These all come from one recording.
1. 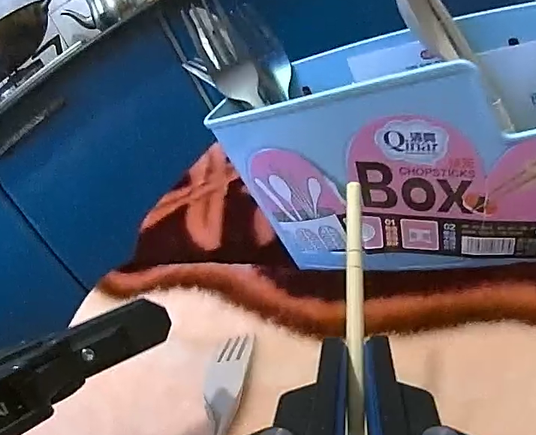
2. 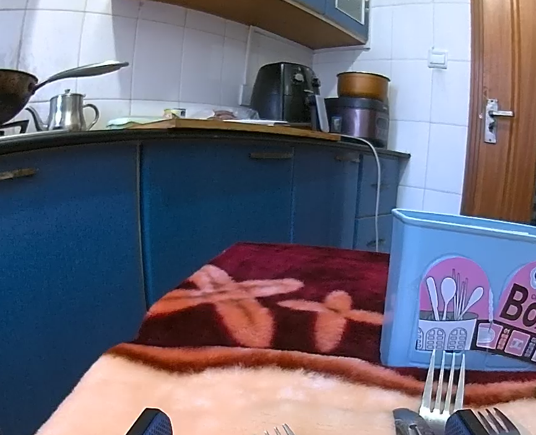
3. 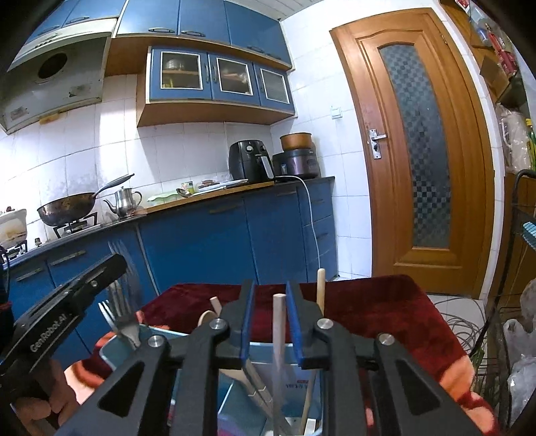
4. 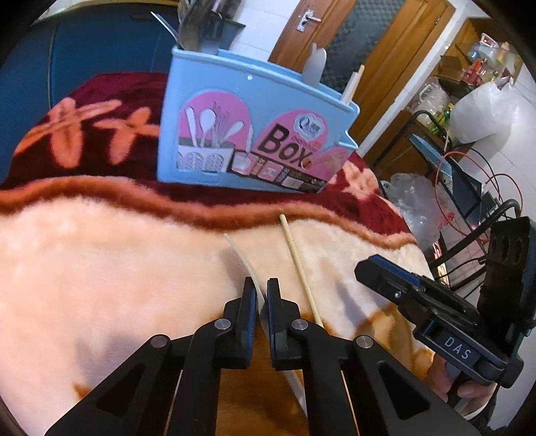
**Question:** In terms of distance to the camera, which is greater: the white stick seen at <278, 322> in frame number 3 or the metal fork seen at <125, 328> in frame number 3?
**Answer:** the metal fork

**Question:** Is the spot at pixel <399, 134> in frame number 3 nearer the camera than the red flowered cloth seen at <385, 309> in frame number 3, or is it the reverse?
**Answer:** the red flowered cloth seen at <385, 309> in frame number 3

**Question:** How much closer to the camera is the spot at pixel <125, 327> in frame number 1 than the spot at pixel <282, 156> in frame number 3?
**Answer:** 115.2 cm

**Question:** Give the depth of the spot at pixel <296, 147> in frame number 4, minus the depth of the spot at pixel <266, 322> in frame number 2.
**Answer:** -15.2 cm

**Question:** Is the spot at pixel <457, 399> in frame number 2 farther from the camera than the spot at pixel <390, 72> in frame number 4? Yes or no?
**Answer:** no

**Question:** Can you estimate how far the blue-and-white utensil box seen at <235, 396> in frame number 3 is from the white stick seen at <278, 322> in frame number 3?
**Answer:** ~7.1 cm

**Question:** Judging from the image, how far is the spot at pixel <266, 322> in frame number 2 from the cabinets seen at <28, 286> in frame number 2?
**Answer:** ~46.2 cm

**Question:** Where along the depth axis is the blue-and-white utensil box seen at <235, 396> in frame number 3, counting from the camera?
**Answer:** ~11.4 cm

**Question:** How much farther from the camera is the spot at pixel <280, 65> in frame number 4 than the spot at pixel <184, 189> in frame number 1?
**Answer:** 53.5 cm

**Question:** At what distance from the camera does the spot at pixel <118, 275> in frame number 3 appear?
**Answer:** ~13.4 cm

